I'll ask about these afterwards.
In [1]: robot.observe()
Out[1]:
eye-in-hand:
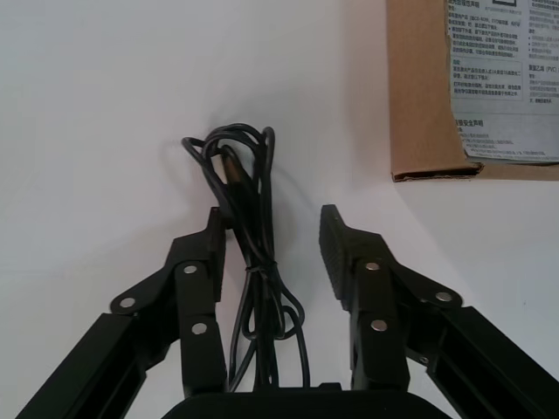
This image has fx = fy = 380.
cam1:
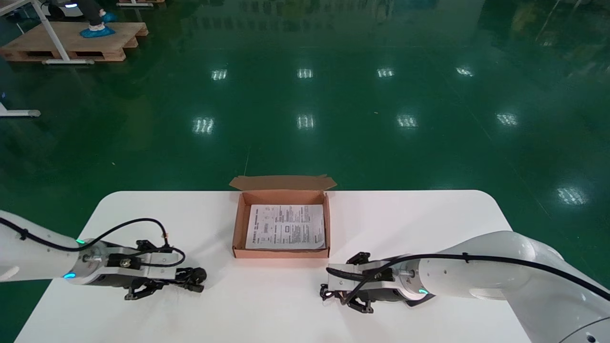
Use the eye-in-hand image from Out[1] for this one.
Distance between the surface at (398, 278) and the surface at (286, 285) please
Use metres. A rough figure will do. 0.08 m
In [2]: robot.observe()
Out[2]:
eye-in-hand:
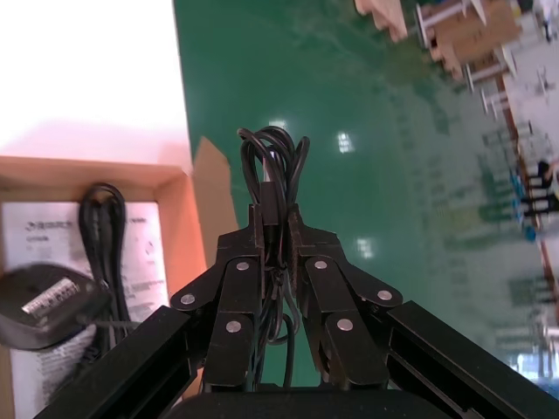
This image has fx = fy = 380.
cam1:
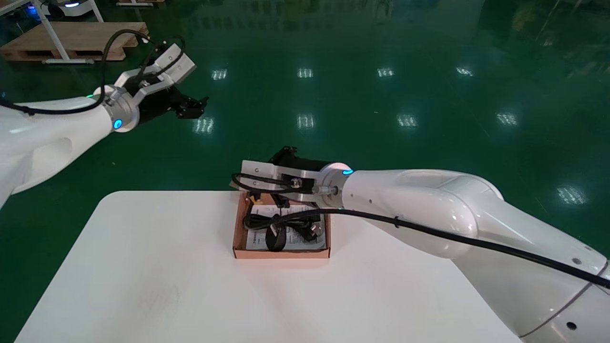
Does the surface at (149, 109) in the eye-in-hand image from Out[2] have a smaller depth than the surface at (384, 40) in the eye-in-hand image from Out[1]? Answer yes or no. No
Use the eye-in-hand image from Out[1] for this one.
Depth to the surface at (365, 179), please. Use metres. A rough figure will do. 0.21 m
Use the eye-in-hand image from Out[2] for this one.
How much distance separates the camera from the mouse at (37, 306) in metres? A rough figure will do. 0.27 m
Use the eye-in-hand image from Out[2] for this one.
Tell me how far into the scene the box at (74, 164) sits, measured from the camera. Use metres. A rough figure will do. 0.31 m
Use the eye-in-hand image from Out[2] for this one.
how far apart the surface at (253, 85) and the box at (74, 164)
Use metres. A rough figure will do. 1.57 m
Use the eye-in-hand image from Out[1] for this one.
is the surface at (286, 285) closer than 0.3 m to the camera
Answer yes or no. Yes
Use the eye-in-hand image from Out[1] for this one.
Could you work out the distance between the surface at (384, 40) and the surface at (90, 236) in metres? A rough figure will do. 0.18 m
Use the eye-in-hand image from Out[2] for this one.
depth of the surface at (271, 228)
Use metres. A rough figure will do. 0.15 m
